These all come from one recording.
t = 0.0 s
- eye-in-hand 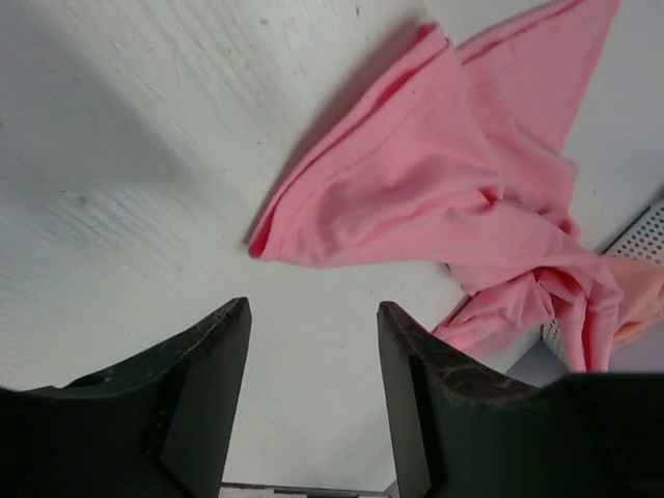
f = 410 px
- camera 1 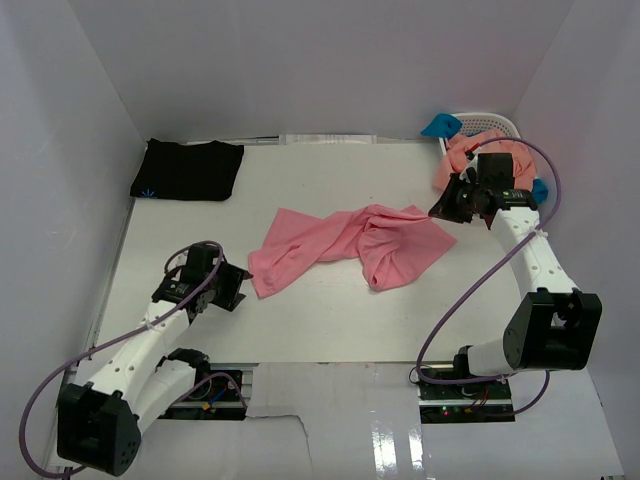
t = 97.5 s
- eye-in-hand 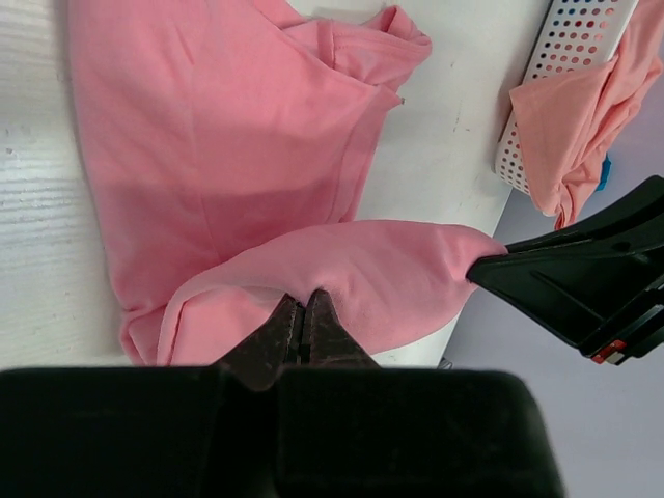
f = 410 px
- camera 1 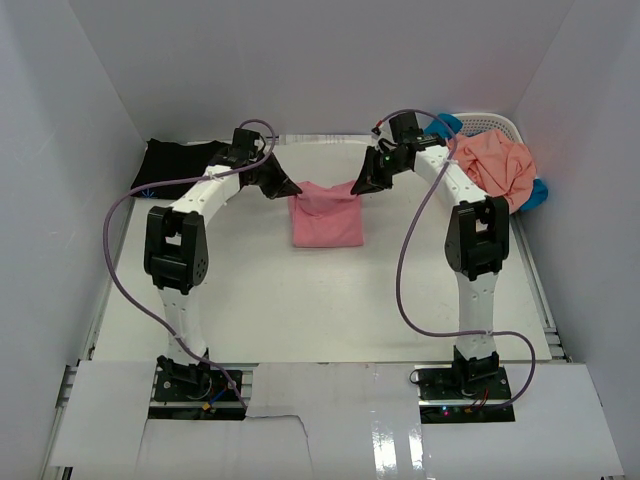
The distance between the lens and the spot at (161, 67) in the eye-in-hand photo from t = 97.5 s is 18.1 cm.
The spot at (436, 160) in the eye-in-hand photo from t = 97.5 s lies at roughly 42.1 cm from the camera.
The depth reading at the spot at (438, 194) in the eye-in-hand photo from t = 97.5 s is 46.2 cm.
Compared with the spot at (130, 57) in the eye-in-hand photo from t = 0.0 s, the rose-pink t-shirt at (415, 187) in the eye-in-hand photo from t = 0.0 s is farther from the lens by 8.7 cm.
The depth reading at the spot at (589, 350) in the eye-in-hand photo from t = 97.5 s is 23.6 cm.
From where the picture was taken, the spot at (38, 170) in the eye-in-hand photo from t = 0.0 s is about 13.4 cm away.
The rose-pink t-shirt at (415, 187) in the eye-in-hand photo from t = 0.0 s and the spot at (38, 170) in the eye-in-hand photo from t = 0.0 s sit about 16.6 cm from each other.
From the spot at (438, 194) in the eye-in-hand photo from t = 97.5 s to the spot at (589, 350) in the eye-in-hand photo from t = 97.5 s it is 25.9 cm.
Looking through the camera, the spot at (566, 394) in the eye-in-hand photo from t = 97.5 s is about 70.8 cm away.
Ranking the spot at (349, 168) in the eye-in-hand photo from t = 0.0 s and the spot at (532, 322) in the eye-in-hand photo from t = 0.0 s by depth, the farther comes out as the spot at (532, 322) in the eye-in-hand photo from t = 0.0 s.
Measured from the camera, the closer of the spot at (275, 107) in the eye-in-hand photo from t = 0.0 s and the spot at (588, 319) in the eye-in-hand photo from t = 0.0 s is the spot at (275, 107) in the eye-in-hand photo from t = 0.0 s.
